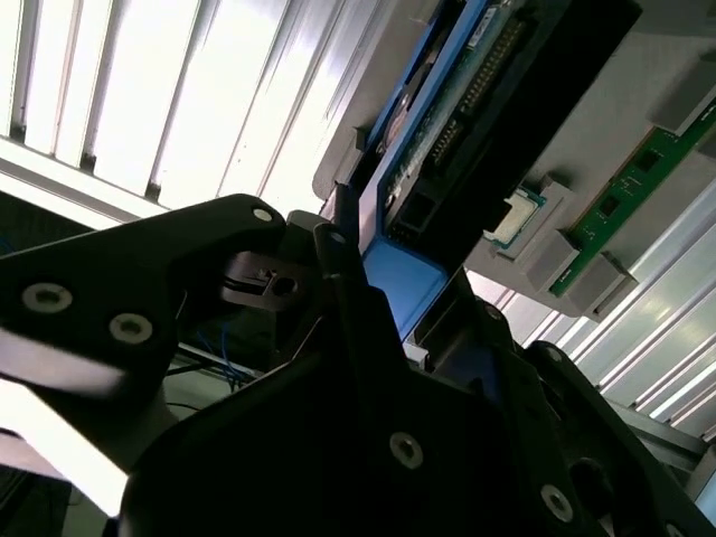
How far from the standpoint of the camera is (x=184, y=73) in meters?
0.237

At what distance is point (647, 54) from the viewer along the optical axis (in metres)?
0.223

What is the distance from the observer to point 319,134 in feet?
0.829

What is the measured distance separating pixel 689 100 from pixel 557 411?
0.670 feet

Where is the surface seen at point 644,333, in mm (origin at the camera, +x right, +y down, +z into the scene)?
(209, 49, 318)

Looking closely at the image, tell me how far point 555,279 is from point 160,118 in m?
0.247

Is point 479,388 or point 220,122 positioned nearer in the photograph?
point 479,388

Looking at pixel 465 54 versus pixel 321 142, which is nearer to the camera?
pixel 465 54

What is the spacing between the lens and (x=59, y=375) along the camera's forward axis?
6.1cm

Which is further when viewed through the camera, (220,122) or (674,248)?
(674,248)

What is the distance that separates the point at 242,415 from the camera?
0.216 ft

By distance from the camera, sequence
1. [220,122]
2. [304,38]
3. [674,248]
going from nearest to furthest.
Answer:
[304,38]
[220,122]
[674,248]

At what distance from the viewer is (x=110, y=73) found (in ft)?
0.780

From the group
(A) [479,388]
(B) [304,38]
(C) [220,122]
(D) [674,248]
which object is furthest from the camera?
(D) [674,248]

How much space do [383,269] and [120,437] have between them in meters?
0.069

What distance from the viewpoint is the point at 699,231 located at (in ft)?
0.905

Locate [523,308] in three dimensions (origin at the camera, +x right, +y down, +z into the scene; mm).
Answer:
(116, 30, 309)

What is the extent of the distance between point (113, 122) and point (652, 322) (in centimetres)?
37.6

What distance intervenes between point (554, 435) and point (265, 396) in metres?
0.052

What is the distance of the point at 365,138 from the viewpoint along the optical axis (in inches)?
9.31

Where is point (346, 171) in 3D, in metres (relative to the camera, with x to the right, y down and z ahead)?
(-0.005, -0.050, 0.234)

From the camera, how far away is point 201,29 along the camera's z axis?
227 mm
